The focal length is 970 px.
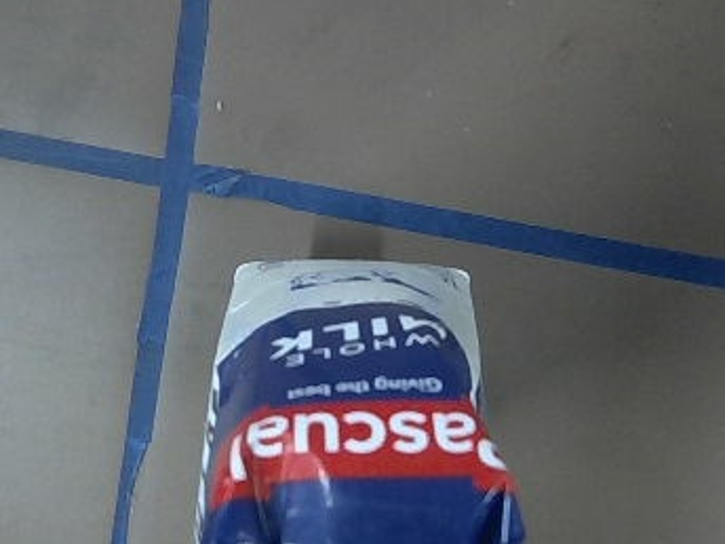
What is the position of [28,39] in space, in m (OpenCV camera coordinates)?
(-0.117, -0.081, 0.341)

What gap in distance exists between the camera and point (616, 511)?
1.210ft

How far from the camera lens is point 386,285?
21.9 cm

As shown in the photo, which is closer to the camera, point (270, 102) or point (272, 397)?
point (272, 397)

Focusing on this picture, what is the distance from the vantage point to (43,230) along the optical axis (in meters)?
0.35

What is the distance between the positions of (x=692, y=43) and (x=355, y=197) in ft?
0.41

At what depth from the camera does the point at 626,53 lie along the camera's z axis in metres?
0.34

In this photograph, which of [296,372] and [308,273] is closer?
[296,372]

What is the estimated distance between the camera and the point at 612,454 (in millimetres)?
364

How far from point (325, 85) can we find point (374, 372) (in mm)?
189

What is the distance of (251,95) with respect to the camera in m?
0.34

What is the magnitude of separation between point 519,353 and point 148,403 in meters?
0.14

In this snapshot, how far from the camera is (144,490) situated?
0.37 meters

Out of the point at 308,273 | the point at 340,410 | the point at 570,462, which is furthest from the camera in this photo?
the point at 570,462

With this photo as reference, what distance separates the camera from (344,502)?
149 mm

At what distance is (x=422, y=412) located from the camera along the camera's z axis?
0.16m

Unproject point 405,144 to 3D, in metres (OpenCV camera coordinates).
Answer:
(0.015, -0.044, 0.345)

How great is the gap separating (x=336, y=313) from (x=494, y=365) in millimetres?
169

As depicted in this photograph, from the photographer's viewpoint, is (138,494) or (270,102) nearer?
(270,102)

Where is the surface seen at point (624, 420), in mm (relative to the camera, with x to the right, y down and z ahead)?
(97, 55, 362)

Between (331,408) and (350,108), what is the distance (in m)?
0.20

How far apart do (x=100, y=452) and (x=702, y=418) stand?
227 mm

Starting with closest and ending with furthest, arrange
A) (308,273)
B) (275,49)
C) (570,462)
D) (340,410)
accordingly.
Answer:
1. (340,410)
2. (308,273)
3. (275,49)
4. (570,462)
